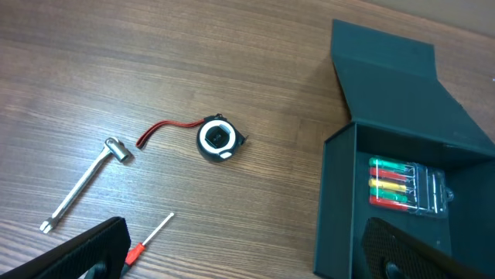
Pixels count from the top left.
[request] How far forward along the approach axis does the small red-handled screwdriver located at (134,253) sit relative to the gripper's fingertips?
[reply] approx. 129 millimetres
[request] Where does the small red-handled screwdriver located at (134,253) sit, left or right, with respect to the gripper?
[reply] left
